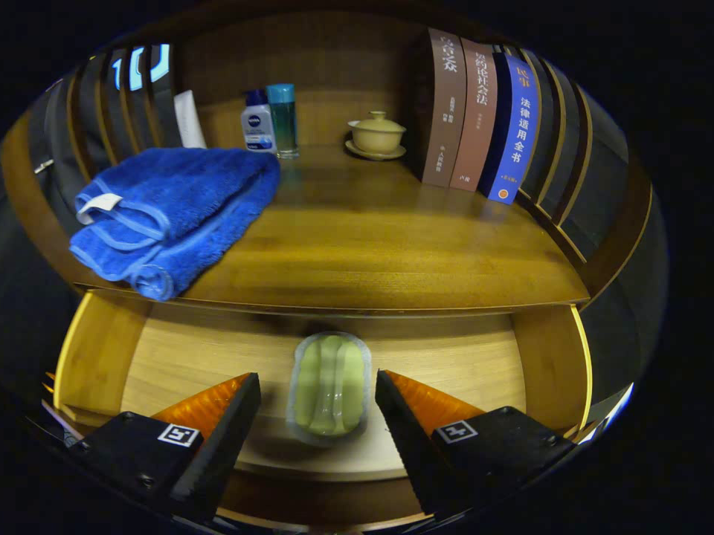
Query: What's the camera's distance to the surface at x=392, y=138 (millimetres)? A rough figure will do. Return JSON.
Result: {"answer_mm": 284}
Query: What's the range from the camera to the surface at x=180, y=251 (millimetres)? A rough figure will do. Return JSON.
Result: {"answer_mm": 129}
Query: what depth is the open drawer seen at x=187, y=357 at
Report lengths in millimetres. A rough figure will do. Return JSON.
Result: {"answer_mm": 207}
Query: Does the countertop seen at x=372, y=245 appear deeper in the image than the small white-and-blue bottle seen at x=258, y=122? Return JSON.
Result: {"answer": false}
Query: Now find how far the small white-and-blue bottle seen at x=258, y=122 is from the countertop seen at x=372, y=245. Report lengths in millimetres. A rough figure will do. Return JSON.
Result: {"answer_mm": 288}
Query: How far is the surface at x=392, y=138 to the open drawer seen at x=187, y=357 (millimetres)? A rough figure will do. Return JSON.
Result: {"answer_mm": 405}
